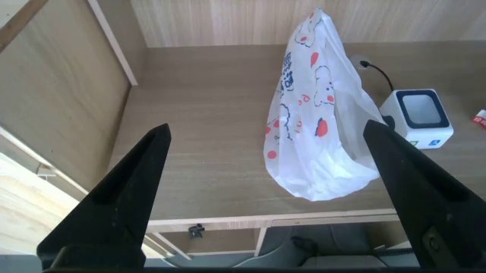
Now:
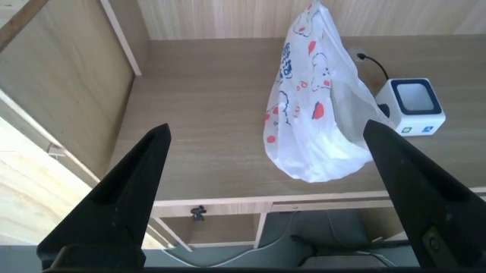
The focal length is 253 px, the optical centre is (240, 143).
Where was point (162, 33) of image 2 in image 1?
[159, 41]
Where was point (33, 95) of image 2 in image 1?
[19, 115]
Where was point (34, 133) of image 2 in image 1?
[21, 155]
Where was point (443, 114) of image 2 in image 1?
[450, 127]
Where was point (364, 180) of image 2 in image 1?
[368, 196]
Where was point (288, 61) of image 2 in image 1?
[290, 73]
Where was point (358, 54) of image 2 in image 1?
[361, 62]
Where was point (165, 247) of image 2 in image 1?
[164, 256]
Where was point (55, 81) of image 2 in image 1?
[43, 98]
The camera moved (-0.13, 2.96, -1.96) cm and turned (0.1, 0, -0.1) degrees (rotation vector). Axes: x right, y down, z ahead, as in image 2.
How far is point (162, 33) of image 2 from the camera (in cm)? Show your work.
Match in image 1: (159, 41)
Lens distortion: small
Without the rotation = (159, 41) rotated by (-0.1, 0, 0.1) degrees = (159, 41)
Shift in y = 41 − 33 = 8 px, too small to triangulate
Depth ≈ 68.6 cm
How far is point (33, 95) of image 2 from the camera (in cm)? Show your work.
Match in image 1: (19, 115)
Lens distortion: small
Without the rotation = (19, 115) rotated by (-0.1, 0, 0.1) degrees = (19, 115)
Shift in y = 115 − 95 = 20 px
Pixels from centre = 115 − 143 = -28 px
Depth = (focal length × move down − pixels from centre × move ahead) ÷ shift = (253 × 2.96 − (-28) × (-1.96)) ÷ 20 = (748.88 − 54.88) ÷ 20 = 694 ÷ 20 = 34.7 cm
